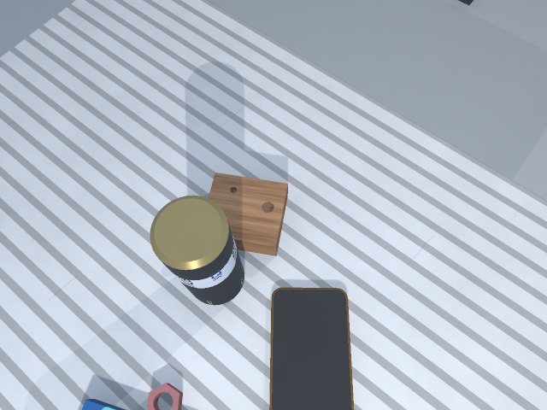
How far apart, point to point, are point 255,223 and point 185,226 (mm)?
119 millimetres
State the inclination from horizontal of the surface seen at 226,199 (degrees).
0 deg
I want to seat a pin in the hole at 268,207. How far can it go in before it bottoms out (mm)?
5 millimetres
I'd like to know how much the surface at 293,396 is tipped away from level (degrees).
0 deg
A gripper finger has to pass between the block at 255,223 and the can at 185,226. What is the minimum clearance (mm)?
4 millimetres
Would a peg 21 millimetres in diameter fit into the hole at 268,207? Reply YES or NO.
NO
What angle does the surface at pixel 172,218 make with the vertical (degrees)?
90 deg
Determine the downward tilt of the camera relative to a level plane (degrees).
66 deg
